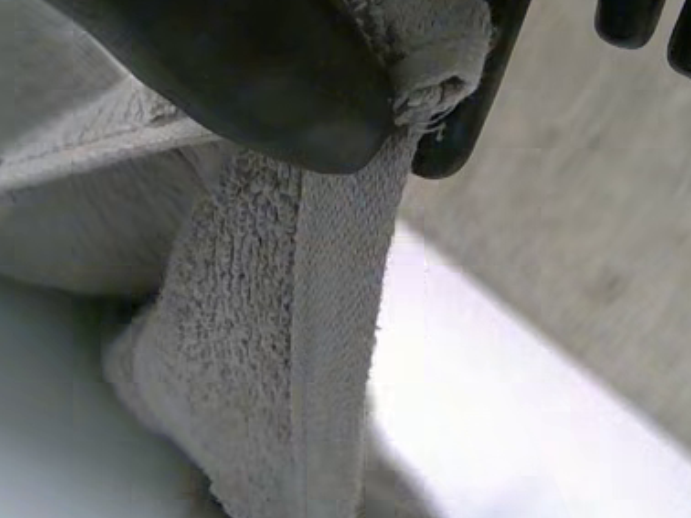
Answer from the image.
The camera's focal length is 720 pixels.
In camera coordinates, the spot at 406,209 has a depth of 70.5cm.
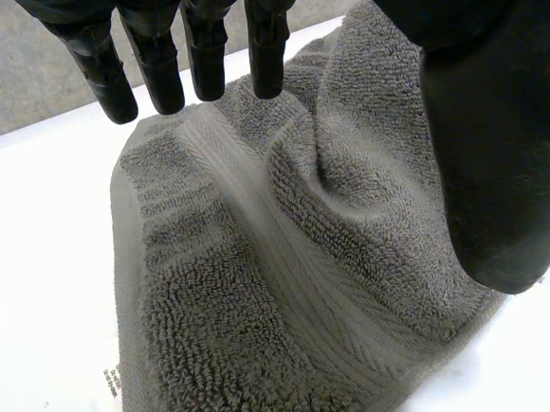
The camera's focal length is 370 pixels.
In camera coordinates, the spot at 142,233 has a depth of 21.7cm.
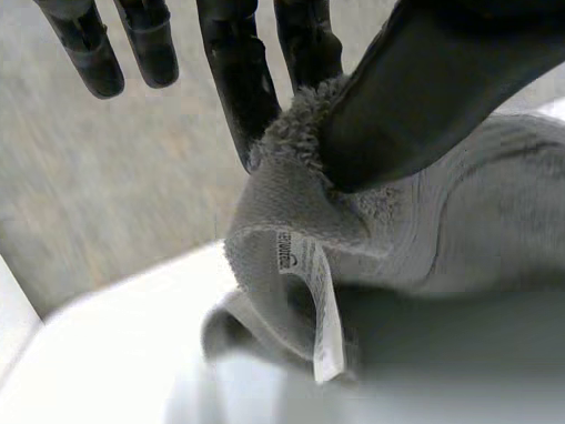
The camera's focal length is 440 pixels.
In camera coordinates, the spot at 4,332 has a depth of 49.5cm.
